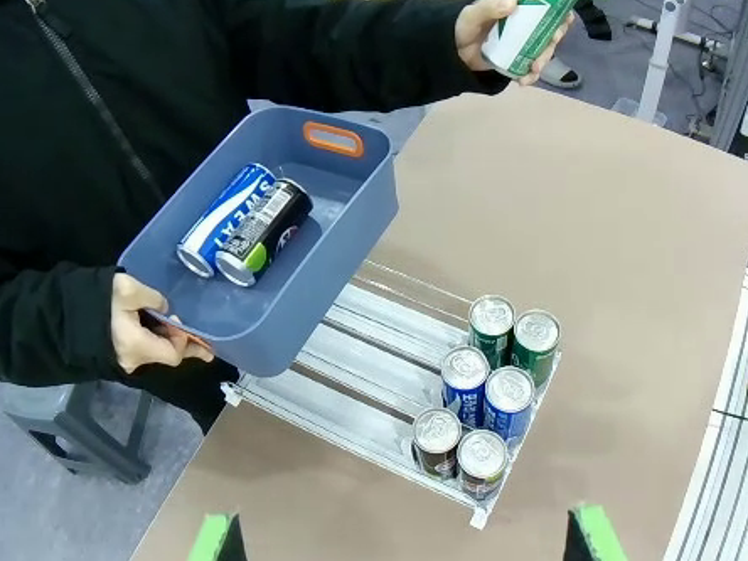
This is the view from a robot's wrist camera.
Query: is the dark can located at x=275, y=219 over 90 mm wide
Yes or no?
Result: no
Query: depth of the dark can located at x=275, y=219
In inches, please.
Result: around 23.8 in
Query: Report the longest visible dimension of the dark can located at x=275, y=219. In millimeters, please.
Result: around 122 mm
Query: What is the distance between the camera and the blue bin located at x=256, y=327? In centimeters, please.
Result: around 52.3 cm
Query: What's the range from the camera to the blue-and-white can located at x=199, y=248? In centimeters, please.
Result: around 59.1 cm
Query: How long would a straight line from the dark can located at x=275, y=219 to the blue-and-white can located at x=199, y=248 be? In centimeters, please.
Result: around 8.4 cm
